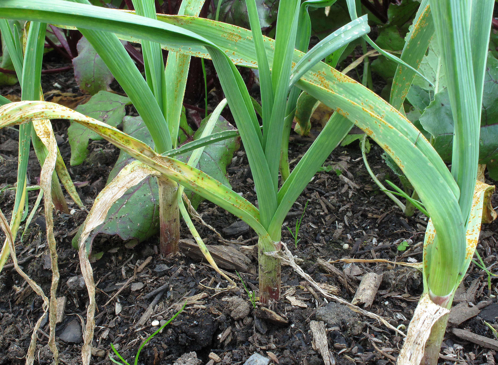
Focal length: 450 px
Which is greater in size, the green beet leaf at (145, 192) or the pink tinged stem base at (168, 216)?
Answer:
Comparing the green beet leaf at (145, 192) and the pink tinged stem base at (168, 216), the one that measures more along its longest axis is the green beet leaf.
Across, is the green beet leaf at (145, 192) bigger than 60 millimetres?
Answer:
Yes.
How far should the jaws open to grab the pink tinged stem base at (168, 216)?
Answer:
To fit around the pink tinged stem base at (168, 216), the fingers should spread 20 millimetres.
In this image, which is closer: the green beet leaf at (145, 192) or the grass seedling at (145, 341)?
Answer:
Checking the green beet leaf at (145, 192) against the grass seedling at (145, 341), the one with less depth is the grass seedling.
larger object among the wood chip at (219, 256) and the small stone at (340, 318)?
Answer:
When sizing up the wood chip at (219, 256) and the small stone at (340, 318), the larger one is the wood chip.
